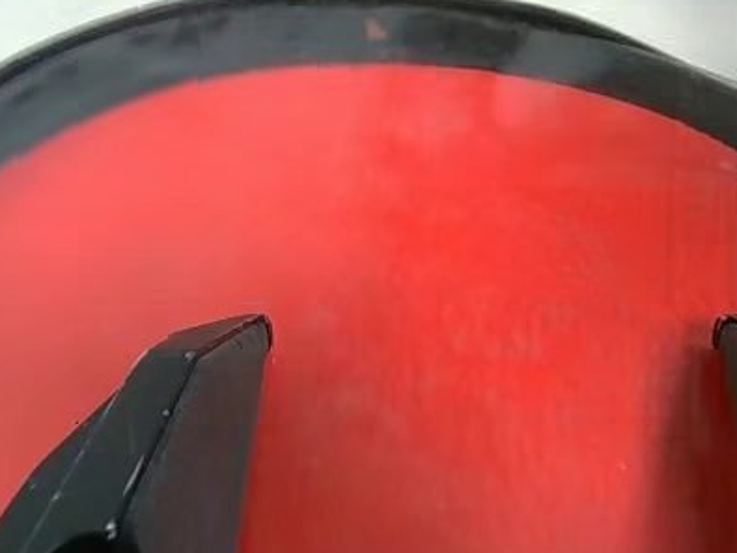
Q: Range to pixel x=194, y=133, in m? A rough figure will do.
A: About 0.14 m
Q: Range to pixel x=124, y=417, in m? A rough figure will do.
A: About 0.07 m
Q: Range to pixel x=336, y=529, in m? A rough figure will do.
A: About 0.10 m
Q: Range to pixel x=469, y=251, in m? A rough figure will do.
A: About 0.12 m
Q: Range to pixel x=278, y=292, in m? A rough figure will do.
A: About 0.12 m
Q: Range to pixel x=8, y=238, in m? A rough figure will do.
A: About 0.13 m
